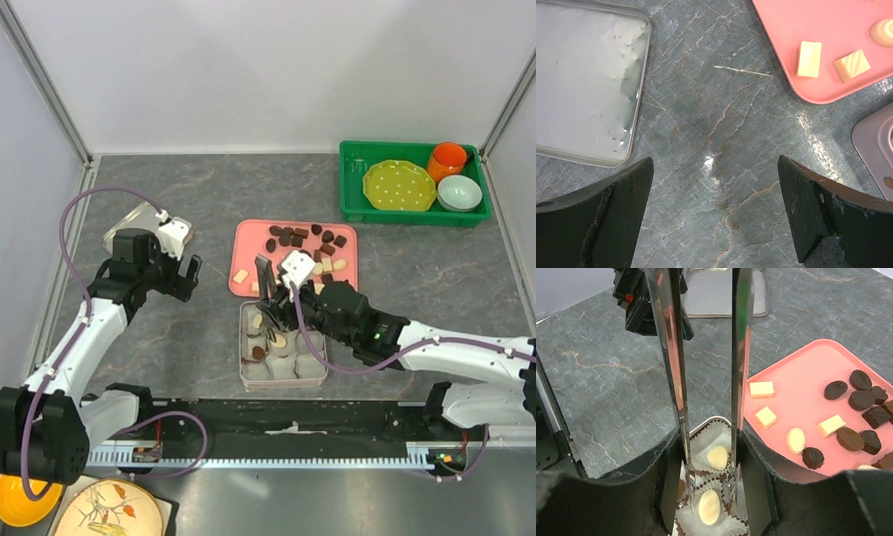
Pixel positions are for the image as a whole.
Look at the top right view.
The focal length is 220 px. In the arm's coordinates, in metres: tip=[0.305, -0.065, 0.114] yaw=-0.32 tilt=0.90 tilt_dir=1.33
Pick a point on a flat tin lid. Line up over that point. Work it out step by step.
Flat tin lid: at (581, 84)
Going straight down, the gripper lands at: (724, 152)
Gap right in the image ~ -0.171 m
Gap up in the image ~ 0.081 m
Image right, in the arm's axes = (cos(yaw), sin(yaw)) = (cos(-0.32), sin(-0.32)) = (0.949, -0.315)
Image up, in the arm's axes = (-sin(yaw), cos(yaw)) = (0.315, 0.949)
Move = gap right * image right + gap up * image up = -0.171 * (0.949, -0.315) + 0.081 * (0.315, 0.949) = (-0.137, 0.131) m
Target = tip + move = (0.305, -0.065) + (-0.137, 0.131) = (0.168, 0.066) m
Distance to move = sqrt((-0.137)**2 + 0.131**2) = 0.190 m
Lined up to begin with (within 0.02 m)? 0.190 >= 0.02, so no
